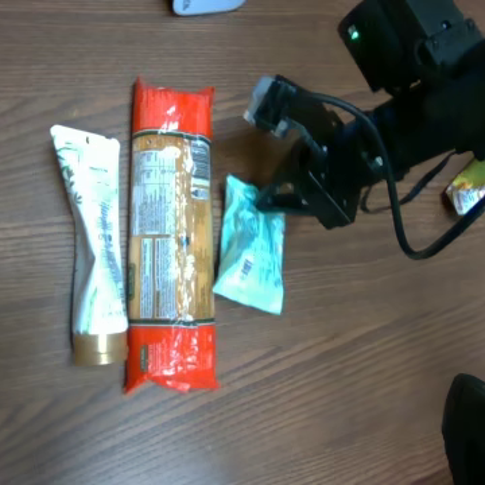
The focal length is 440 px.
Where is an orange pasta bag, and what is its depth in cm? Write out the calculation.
Position in the image: (170, 275)
Edge pixels: (171, 90), (171, 387)
Size in pixels = 387 - 90 = 297 px
True size ≈ 28.4 cm
Depth = focal length · true size / size in pixels = 440 · 28.4 / 297 = 42.1 cm
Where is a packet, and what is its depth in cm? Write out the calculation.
Position in the image: (253, 229)
Edge pixels: (221, 241), (281, 248)
Size in pixels = √((281 - 221)² + (248 - 241)²) = 60 px
True size ≈ 6.5 cm
Depth = focal length · true size / size in pixels = 440 · 6.5 / 60 = 47.7 cm
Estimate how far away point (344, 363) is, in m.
0.489
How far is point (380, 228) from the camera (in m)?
0.526
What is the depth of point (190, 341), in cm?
40.6
